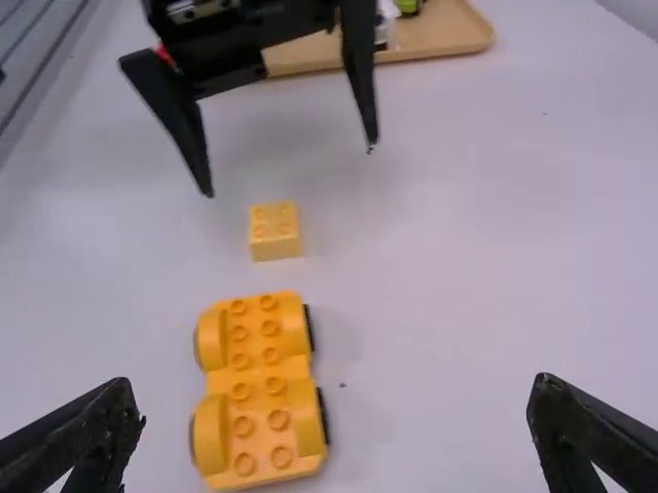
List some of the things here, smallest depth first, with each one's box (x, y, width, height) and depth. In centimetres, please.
yellow toy block: [191, 292, 136, 197], 18.4 cm
yellow toy block: [249, 201, 53, 61], 26.0 cm
wooden tray: [264, 0, 231, 77], 46.6 cm

